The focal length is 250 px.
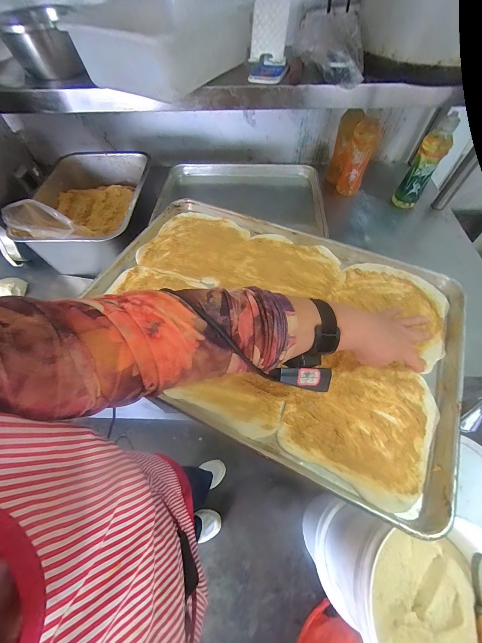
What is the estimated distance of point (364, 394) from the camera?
0.365m

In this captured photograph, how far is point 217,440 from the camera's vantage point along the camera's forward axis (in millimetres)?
1129

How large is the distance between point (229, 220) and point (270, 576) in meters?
1.240

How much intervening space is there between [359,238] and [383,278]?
0.905ft

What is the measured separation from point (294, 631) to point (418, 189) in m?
1.496

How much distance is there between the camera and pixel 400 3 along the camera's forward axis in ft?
1.538

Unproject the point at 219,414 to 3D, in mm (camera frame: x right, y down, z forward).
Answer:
(-30, 134, 360)

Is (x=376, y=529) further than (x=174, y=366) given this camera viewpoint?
Yes

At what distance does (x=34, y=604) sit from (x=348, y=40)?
866mm

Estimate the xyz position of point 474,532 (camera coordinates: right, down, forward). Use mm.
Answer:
(512, 464, 551)

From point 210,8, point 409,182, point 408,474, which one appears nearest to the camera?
point 408,474

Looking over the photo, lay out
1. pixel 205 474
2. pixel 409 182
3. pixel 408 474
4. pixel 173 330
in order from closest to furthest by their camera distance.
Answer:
pixel 173 330 < pixel 408 474 < pixel 409 182 < pixel 205 474

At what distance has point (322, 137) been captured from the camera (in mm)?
913

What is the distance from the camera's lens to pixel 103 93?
1.794 ft

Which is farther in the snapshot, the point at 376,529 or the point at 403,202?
the point at 403,202

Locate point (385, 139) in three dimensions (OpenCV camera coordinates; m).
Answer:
(0.514, -0.648, 0.891)

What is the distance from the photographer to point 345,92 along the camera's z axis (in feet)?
1.795

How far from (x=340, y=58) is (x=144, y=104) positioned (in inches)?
16.55

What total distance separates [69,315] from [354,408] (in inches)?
14.12

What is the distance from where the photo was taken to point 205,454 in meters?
1.119

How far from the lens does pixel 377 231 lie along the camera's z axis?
2.395 ft

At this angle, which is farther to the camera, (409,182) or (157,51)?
(409,182)

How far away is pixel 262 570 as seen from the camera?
94.2cm
